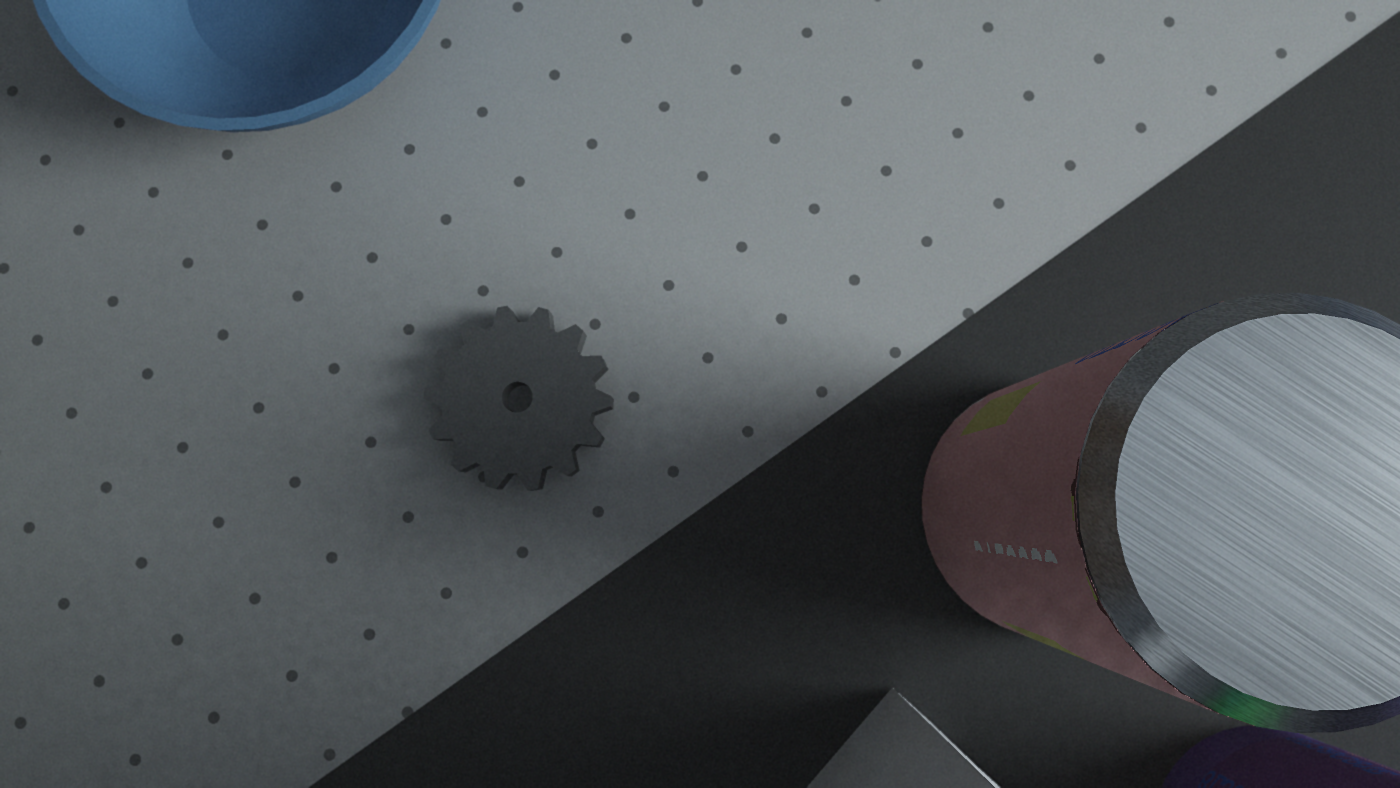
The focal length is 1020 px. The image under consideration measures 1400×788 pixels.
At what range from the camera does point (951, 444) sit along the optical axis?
9.87 inches

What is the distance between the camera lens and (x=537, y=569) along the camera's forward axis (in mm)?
271

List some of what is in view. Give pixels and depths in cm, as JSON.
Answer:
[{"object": "can", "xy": [1197, 510], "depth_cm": 15.0}]

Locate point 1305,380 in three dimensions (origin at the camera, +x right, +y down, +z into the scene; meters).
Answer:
(0.090, -0.002, 0.152)

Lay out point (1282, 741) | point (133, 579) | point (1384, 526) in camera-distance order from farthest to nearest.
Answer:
point (133, 579) > point (1282, 741) > point (1384, 526)

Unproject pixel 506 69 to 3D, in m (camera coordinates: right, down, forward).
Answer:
(-0.054, -0.091, 0.286)

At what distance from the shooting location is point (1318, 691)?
0.147 meters

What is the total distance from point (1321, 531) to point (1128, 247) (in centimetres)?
14.5

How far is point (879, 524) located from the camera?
271 mm

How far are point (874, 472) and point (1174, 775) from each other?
4.22 inches

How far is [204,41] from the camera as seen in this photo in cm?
28.4

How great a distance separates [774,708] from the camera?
266 mm

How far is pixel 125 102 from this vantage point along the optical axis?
25.0cm

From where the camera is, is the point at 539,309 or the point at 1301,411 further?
the point at 539,309

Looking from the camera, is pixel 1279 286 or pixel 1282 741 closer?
pixel 1282 741

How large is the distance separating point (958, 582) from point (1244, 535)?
0.105 metres

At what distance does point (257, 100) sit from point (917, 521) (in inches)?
8.24

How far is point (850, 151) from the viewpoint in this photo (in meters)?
0.283
